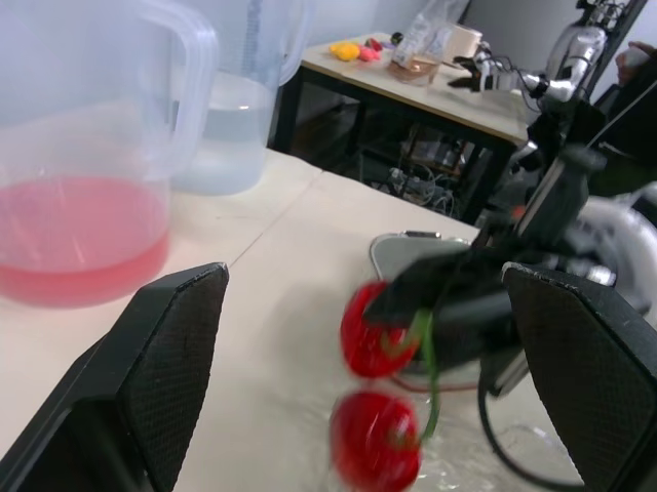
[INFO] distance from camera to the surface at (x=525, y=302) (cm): 9
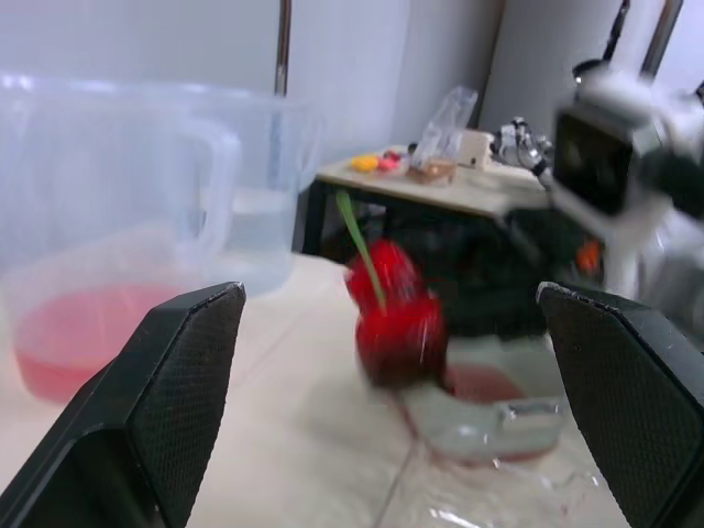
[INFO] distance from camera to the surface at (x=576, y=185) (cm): 18
